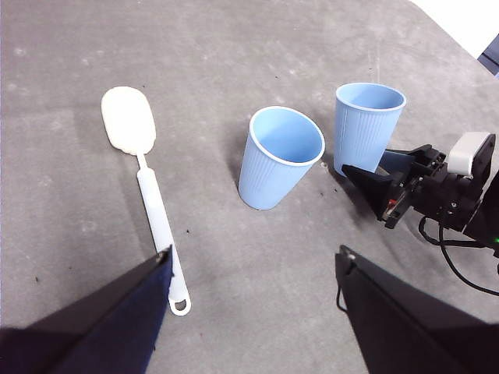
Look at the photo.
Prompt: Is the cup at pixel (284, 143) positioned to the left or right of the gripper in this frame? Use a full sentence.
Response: Measured against the claw, the cup at pixel (284, 143) lies right.

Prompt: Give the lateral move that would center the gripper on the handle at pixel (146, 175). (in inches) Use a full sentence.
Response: I need to move sideways to line up with the handle at pixel (146, 175), and the move is 4.9 inches left.

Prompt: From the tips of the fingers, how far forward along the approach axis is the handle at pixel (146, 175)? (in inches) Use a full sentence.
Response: The gripper's remaining advance to be level with the handle at pixel (146, 175) is 10.8 inches.

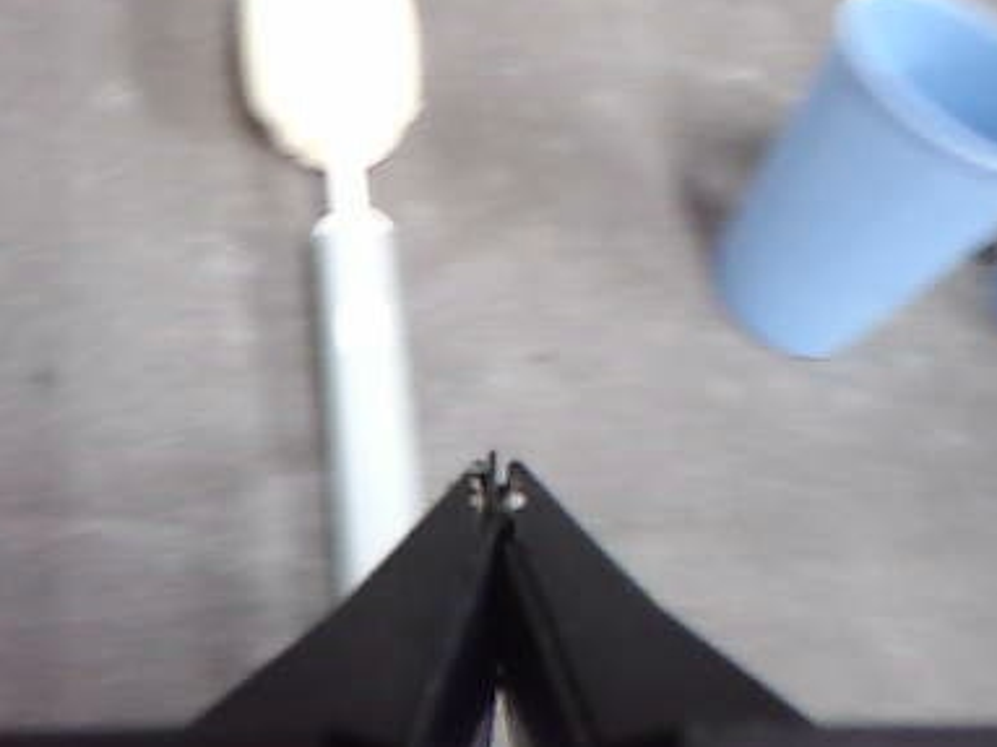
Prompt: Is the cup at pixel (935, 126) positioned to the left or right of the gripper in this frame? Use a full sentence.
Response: Measured against the claw, the cup at pixel (935, 126) lies right.

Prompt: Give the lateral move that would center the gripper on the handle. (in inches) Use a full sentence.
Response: I need to move sideways to line up with the handle, and the move is 1.4 inches left.

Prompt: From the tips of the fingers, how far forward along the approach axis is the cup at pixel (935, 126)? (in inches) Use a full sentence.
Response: The gripper's remaining advance to be level with the cup at pixel (935, 126) is 8.8 inches.

